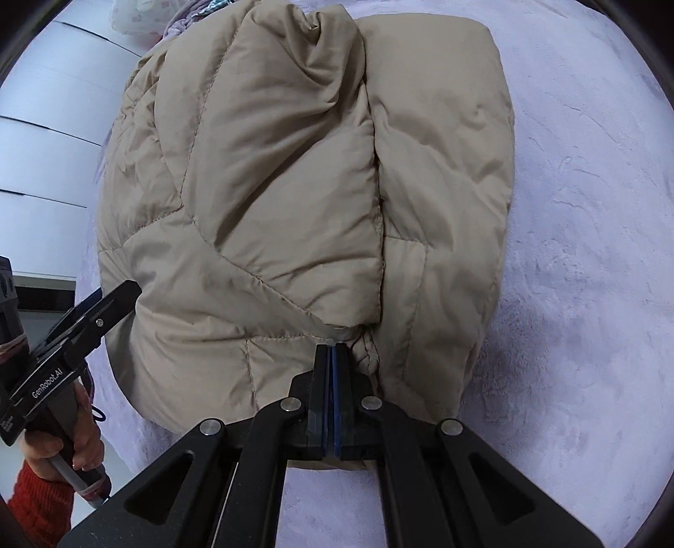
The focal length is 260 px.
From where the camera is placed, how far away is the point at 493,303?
0.085 metres

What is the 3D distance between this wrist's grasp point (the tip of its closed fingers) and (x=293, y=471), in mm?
108

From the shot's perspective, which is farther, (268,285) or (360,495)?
(360,495)

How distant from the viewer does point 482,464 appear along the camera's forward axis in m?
0.048

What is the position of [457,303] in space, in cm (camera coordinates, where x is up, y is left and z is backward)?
(-0.6, -4.6, -8.9)

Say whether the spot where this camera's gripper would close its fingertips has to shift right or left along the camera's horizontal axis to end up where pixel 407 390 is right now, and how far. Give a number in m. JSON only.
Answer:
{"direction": "right", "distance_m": 0.033}

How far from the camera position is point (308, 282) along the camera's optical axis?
4.26 inches

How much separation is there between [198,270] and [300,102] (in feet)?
0.316

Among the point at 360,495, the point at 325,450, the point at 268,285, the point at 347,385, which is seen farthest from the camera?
the point at 360,495

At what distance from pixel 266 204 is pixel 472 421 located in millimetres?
163

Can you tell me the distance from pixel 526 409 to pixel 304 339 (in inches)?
5.40

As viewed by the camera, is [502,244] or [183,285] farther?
[183,285]

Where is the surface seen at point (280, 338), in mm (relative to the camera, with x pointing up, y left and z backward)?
(-25, 25, -126)

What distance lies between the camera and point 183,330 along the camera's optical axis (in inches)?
5.10

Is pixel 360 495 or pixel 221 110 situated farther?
pixel 360 495

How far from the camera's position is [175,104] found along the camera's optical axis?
10.4 centimetres

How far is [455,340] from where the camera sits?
9.1cm

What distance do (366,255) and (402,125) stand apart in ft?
0.193

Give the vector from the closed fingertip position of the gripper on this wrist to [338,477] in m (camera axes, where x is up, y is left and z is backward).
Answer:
(-0.092, -0.004, -0.014)

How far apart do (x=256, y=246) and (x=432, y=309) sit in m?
0.078

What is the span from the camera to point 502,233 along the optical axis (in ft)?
0.261

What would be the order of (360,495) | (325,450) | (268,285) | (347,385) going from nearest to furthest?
(325,450) < (347,385) < (268,285) < (360,495)

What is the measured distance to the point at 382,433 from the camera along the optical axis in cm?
6.3

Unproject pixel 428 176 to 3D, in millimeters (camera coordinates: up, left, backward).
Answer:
(43, -37, -90)

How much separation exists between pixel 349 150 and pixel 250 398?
0.428ft

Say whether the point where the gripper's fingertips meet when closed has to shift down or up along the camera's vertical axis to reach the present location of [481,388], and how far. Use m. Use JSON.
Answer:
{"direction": "down", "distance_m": 0.022}

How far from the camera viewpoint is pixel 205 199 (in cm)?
11.0
